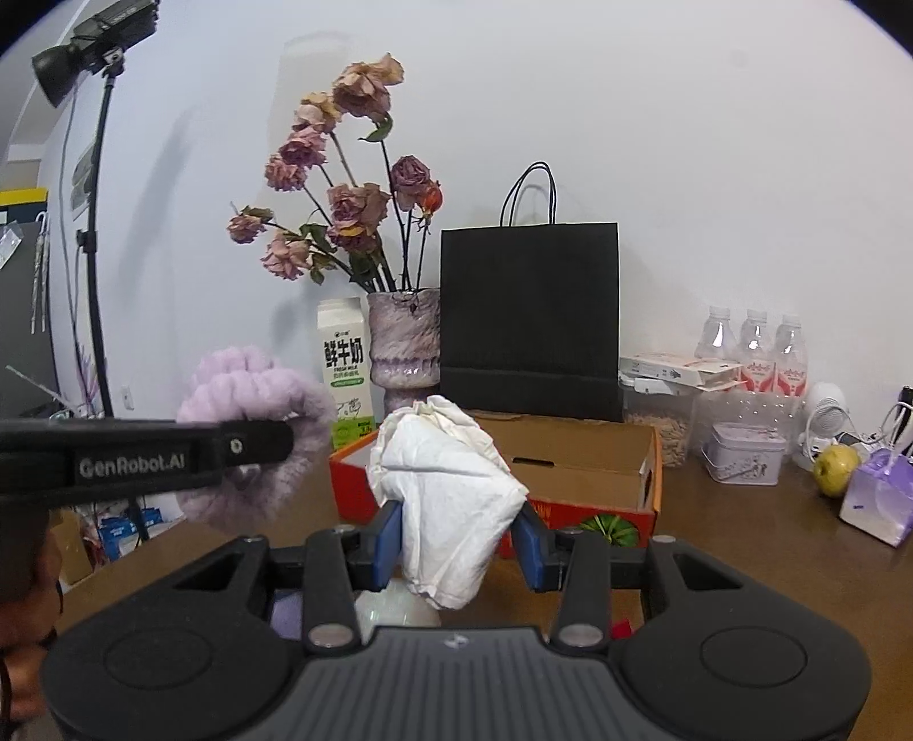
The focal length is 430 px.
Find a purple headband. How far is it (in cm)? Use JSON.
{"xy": [245, 393], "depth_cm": 15.9}
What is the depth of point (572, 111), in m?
0.533
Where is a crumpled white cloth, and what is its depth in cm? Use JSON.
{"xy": [451, 491], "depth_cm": 13.1}
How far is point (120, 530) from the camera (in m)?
1.137
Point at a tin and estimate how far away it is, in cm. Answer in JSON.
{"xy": [742, 454], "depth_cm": 46.1}
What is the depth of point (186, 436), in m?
0.100
